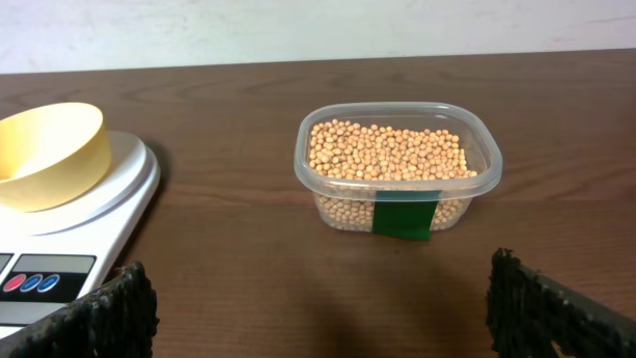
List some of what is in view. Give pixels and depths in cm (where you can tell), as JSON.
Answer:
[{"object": "bowl", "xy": [42, 161]}, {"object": "green tape strip", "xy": [406, 218], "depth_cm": 26.9}, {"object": "clear rounded-rectangular plastic container", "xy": [397, 108]}]

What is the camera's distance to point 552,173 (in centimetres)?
33.9

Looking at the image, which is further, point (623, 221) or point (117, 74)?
point (117, 74)

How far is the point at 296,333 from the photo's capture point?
236 mm

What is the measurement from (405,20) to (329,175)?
39.4 centimetres

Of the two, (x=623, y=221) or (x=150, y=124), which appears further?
(x=150, y=124)

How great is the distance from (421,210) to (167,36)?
524 mm

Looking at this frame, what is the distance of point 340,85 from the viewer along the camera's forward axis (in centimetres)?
50.8

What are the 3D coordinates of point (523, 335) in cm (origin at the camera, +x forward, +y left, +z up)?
(7.4, -4.5, -3.4)

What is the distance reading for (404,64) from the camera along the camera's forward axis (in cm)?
55.2

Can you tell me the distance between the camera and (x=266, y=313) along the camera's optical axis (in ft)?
0.816

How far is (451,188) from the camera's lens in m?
0.235

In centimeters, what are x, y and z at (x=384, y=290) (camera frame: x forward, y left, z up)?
(25.7, -5.0, -8.4)

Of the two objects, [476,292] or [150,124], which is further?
[150,124]

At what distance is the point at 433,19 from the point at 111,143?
1.626 ft

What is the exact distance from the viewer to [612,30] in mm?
546

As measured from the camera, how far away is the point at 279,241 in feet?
0.974

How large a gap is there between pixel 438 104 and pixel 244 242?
0.219 metres
